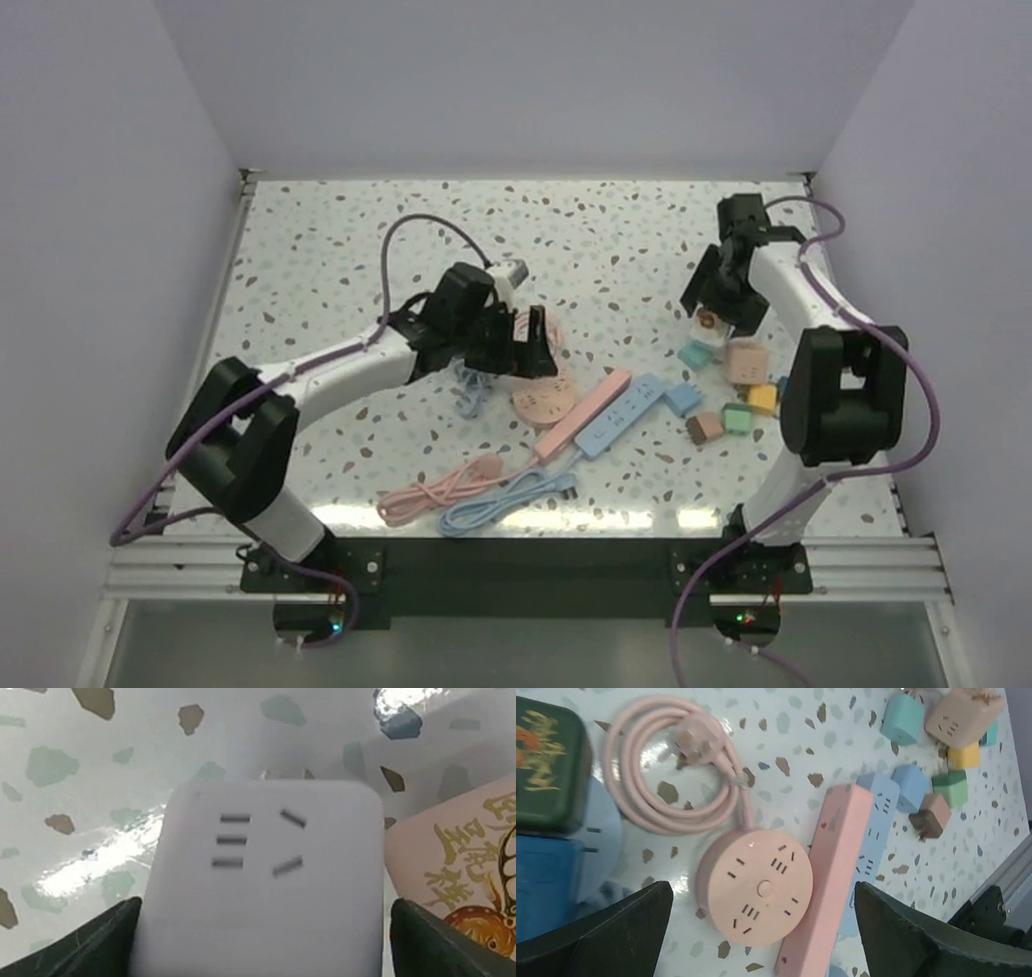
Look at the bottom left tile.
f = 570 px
[request] fingertips to the white cube plug at [263, 902] under 0.01m?
A) Yes
B) No
[reply] B) No
